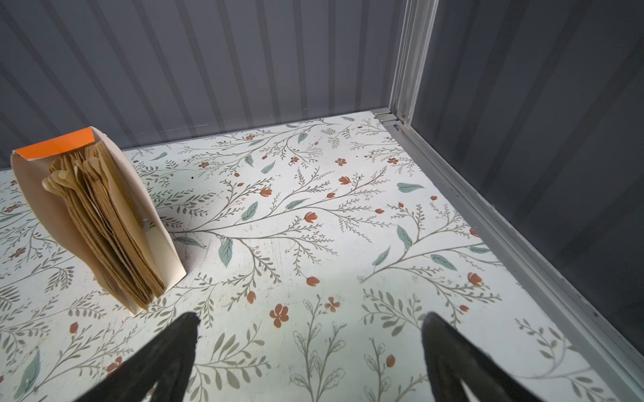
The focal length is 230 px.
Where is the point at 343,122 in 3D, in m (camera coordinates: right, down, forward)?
(0.061, -0.127, 0.417)

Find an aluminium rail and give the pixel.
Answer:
(523,251)

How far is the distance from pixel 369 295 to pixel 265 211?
0.15 m

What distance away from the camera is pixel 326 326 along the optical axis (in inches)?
7.24

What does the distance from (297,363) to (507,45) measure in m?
0.37

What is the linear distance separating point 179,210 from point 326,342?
22.9 centimetres

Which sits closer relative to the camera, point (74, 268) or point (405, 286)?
point (405, 286)

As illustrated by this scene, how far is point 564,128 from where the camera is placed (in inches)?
8.53

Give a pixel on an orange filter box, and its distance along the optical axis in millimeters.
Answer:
(98, 223), 180 millimeters

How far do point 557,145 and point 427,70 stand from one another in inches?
9.49

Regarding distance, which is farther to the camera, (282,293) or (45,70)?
(45,70)

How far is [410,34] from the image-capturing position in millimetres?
395

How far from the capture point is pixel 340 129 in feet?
1.31

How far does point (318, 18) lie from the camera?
36.9cm

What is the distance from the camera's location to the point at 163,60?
0.37 meters

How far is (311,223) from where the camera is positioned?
25.8 cm

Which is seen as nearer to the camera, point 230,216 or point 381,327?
point 381,327

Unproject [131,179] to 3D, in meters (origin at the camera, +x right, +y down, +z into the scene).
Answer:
(-0.160, -0.014, 0.202)

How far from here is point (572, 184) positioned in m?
0.22
